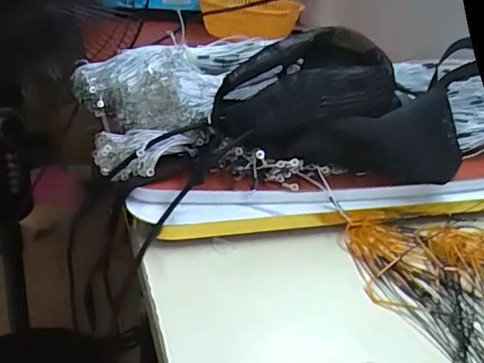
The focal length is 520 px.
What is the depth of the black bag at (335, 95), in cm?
57.2
